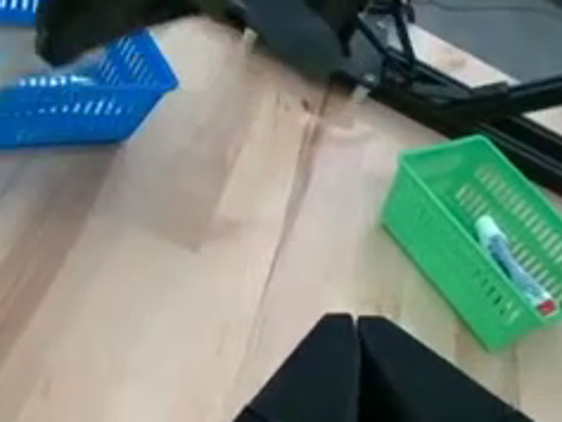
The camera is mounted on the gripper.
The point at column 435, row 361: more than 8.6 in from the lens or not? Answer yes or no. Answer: no
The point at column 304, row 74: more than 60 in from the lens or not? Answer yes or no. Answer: no
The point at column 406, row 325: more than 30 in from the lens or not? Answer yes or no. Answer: no
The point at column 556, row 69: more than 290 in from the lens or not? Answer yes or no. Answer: no
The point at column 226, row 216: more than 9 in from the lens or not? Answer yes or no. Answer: yes
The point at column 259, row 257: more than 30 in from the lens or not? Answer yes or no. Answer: no
